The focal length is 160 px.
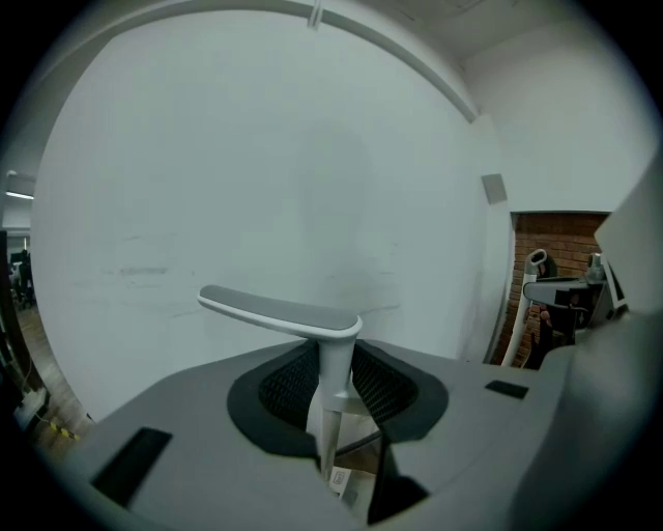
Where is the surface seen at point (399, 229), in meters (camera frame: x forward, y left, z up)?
(0.447, -0.202, 0.105)

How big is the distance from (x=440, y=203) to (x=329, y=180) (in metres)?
0.477

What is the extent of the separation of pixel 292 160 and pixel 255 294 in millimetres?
305

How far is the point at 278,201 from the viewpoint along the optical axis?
1.009 feet

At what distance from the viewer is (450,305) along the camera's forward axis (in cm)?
64.7

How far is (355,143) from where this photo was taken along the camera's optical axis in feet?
1.175

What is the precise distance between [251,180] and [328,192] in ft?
0.570

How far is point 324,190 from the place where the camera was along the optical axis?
1.129 ft

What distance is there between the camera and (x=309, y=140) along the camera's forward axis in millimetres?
312

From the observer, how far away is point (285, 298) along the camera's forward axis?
338 mm

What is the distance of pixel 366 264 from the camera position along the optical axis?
1.355 ft

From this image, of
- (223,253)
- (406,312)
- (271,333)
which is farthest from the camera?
(406,312)

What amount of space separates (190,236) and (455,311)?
1.074 m

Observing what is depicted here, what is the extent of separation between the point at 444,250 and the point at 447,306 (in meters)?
0.277

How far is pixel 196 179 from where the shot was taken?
23.3cm

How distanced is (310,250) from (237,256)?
0.509ft

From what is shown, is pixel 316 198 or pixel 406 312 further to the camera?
pixel 406 312

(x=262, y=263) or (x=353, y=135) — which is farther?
(x=353, y=135)

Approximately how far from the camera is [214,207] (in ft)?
0.848

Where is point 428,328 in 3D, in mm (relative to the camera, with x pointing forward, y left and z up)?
(586, -412, -276)

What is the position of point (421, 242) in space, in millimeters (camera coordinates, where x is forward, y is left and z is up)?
(495, -305, 77)

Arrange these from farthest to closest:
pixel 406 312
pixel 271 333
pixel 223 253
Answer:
pixel 406 312 > pixel 271 333 > pixel 223 253
